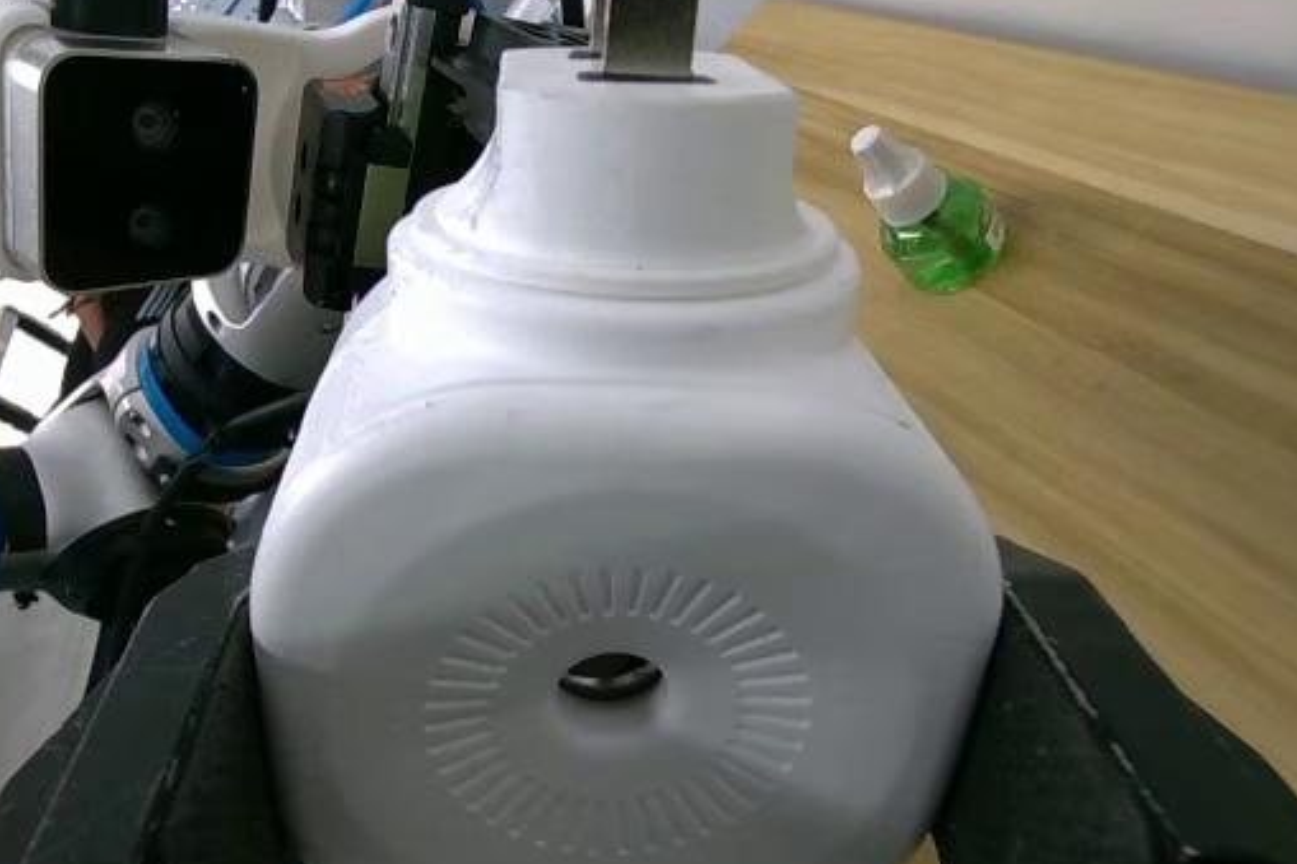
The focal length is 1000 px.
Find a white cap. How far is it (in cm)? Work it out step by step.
Pixel: (905, 184)
Edge pixels: (859, 131), (929, 215)
Size in pixels = sqrt((929 - 859)^2 + (215 - 131)^2) = 109 px
Real size ≈ 4.3 cm
Distance from the camera = focal length * real size / size in pixels = 1000 * 4.3 / 109 = 39.4 cm
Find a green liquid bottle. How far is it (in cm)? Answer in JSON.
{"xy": [941, 223], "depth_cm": 39.3}
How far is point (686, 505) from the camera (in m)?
0.068
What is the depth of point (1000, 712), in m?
0.076
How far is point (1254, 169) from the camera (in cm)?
35.4
